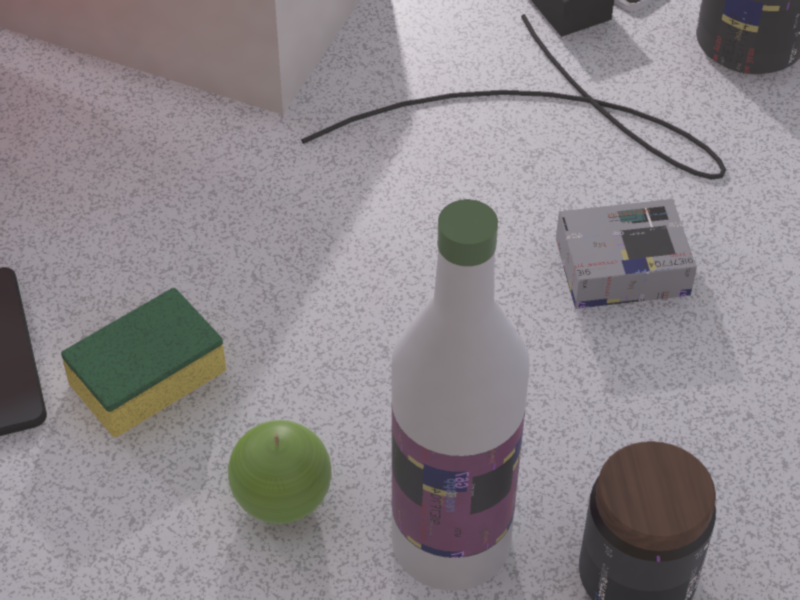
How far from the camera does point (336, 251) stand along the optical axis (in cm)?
120.4

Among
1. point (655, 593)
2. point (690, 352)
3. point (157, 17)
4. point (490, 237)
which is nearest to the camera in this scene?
point (490, 237)

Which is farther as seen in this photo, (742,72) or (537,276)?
(742,72)

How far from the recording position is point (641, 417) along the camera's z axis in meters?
1.112

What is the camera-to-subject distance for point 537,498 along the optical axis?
1.071 meters

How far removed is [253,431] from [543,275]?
268 millimetres

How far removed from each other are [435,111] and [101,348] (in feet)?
1.146

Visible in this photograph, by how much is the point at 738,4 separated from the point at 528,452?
0.412 meters

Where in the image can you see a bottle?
(457, 414)

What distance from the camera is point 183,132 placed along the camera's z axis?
128.1 cm

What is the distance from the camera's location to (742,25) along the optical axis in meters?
1.283

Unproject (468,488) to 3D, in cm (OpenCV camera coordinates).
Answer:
(3.9, 10.7, 93.8)

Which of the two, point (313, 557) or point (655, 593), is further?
point (313, 557)

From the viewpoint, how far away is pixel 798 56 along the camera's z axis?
4.339 ft

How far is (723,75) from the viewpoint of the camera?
4.343ft

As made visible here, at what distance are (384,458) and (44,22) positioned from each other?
49.1 cm

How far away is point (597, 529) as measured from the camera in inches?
37.96

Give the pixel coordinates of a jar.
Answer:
(647, 525)

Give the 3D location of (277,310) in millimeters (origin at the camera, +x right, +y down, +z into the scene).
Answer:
(-87, 7, 1169)
